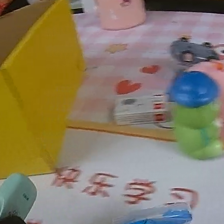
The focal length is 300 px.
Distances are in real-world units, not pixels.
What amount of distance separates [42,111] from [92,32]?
1.074 feet

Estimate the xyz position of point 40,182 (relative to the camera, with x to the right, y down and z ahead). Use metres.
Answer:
(-0.069, 0.065, 0.278)

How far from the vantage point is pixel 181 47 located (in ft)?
1.095

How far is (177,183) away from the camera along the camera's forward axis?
0.240m

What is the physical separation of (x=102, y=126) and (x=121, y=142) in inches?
1.41

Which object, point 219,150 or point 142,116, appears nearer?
point 219,150

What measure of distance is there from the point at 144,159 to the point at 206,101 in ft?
0.274

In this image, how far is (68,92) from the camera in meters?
0.353

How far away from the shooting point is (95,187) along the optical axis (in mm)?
258

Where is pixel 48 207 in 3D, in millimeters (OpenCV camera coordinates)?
(-57, 82, 252)

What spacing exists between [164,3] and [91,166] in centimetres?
44.8

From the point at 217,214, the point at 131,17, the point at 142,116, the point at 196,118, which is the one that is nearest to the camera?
the point at 217,214

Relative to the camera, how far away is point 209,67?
0.281m

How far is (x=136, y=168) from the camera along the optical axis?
0.264 metres

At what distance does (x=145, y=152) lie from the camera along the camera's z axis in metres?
0.277

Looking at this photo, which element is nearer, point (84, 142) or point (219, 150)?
point (219, 150)

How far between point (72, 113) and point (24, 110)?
118mm

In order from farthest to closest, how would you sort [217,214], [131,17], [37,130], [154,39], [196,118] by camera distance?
[131,17] → [154,39] → [37,130] → [196,118] → [217,214]

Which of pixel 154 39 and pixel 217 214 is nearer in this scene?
pixel 217 214

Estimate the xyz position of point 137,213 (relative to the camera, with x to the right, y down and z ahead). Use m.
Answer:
(0.019, 0.079, 0.225)

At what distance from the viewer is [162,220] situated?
0.386 feet

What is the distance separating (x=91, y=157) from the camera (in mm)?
290

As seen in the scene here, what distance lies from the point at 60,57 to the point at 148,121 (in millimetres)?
124
